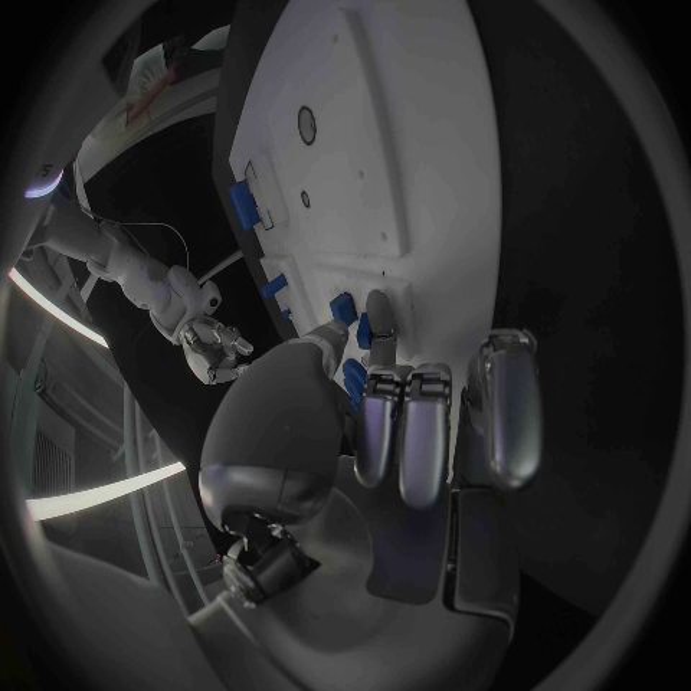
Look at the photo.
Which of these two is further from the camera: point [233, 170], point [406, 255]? point [233, 170]
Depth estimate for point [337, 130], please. roughly 8.5 cm
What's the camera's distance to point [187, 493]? roughly 174.3 cm
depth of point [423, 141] roughly 6.6 cm
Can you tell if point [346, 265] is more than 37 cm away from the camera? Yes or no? no
